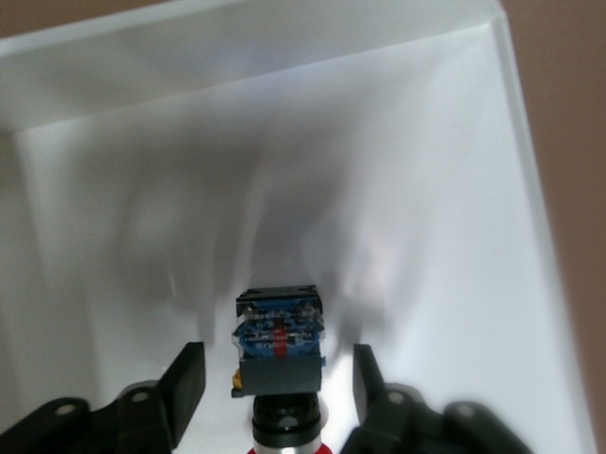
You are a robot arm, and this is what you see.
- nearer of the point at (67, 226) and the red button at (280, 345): The red button at (280, 345).
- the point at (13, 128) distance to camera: 17.7 centimetres.
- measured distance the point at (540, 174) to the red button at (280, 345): 14.7 centimetres.
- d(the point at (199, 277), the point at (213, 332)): 2.8 centimetres.
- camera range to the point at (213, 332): 18.2 centimetres.
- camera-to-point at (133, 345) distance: 18.3 centimetres.
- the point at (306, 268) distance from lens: 18.0 centimetres.
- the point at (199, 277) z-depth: 18.1 centimetres.
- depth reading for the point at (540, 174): 17.6 centimetres.
